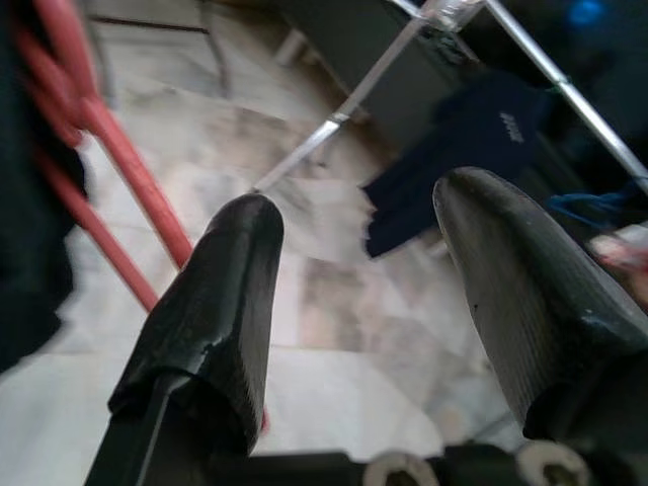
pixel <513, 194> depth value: 7.9 centimeters.
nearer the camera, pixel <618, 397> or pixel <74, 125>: Pixel <618, 397>.
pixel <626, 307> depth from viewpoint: 6.3 centimeters.
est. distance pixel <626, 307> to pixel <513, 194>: 2.7 centimeters.
